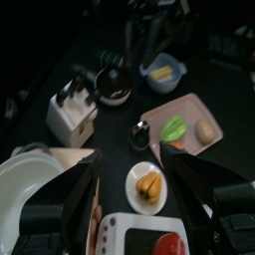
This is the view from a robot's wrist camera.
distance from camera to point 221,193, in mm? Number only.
73
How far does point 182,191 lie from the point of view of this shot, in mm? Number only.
115
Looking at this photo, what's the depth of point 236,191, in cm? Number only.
7.3
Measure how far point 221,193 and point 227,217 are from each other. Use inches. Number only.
0.3
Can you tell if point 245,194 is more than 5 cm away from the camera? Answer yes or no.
Yes.
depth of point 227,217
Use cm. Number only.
7.2
